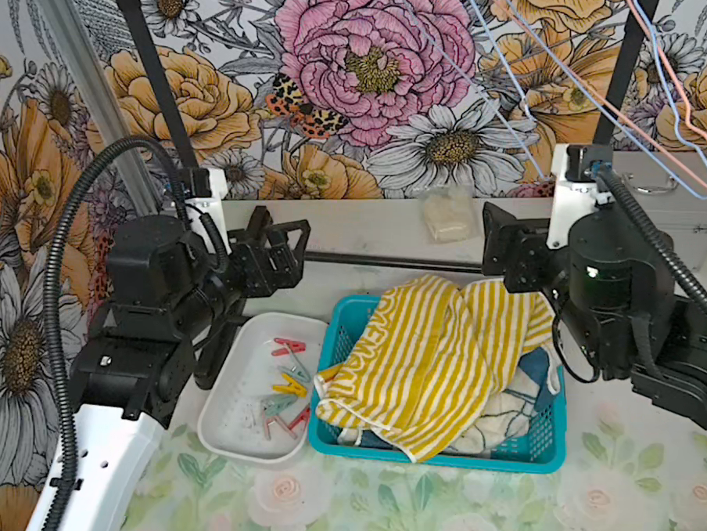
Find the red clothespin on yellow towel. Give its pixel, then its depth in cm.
(298, 424), 91.9 cm
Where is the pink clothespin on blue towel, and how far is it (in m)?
(277, 418), 0.921 m
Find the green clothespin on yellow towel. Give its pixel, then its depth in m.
(270, 406), 0.927 m
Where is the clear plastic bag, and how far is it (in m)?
(448, 211), 1.230 m
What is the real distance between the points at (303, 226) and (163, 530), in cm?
49.7
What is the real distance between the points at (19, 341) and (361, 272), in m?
0.549
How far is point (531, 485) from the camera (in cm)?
87.1
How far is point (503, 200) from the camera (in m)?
1.270
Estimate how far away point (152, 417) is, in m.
0.476
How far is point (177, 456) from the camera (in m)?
0.897
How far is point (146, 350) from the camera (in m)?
0.492
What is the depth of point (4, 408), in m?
0.825
